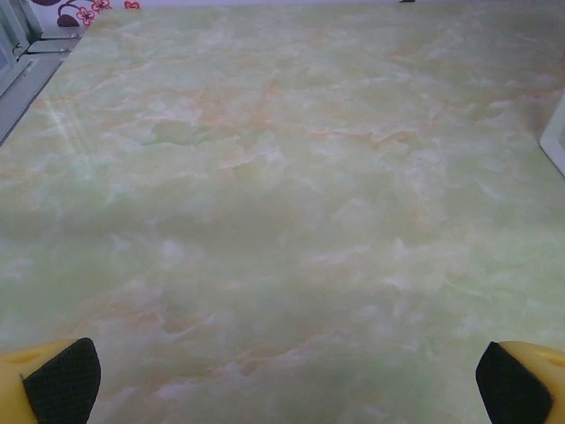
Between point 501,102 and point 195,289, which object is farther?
point 501,102

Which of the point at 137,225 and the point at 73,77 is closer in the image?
the point at 137,225

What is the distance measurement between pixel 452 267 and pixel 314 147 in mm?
111

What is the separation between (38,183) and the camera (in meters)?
0.24

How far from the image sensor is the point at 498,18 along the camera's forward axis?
0.38 metres

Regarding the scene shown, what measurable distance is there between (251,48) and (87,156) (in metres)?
0.17

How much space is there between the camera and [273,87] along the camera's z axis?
30.3cm

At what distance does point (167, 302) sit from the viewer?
184 mm

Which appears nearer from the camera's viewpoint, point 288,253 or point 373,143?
point 288,253

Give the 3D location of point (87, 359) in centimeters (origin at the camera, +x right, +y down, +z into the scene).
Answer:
(-4.4, 3.3, 9.0)

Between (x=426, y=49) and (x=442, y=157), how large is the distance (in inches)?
5.59

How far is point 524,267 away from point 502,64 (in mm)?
204

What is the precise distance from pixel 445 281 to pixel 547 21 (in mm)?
328

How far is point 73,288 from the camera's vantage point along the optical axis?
0.623ft

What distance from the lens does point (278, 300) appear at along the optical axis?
7.22 inches

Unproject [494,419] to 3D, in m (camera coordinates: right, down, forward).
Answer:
(0.048, 0.047, 0.089)

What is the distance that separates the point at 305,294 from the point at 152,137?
15.4 centimetres

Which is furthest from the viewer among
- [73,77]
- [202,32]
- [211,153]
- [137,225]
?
[202,32]

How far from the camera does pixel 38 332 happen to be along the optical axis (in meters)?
0.18

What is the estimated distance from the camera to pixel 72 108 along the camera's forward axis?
29.1 centimetres

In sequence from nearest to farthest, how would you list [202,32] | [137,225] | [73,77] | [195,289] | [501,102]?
1. [195,289]
2. [137,225]
3. [501,102]
4. [73,77]
5. [202,32]

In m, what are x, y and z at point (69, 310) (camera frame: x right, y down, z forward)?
(-0.098, 0.045, 0.182)

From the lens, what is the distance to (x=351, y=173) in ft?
0.78
